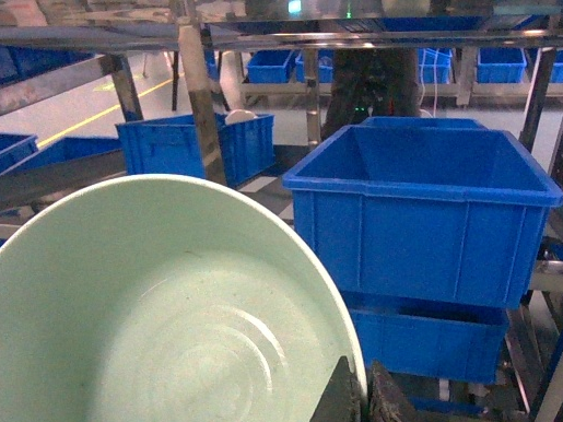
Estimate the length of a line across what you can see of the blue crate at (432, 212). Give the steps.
Real size ≈ 32.5 cm
Edge pixels: (293, 200), (545, 223)
Size in the image = √((545 − 293)² + (223 − 200)²) = 253 px
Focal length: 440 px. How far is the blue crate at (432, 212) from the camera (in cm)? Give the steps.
Distance from the camera = focal length × real size ÷ size in the image = 440 × 32.5 ÷ 253 = 56.5 cm
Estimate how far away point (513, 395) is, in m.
1.315
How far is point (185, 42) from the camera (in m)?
0.675
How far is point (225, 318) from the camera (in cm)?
14.8
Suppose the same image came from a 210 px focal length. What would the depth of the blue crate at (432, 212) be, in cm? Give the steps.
Distance from the camera = focal length × real size ÷ size in the image = 210 × 32.5 ÷ 253 = 27.0 cm
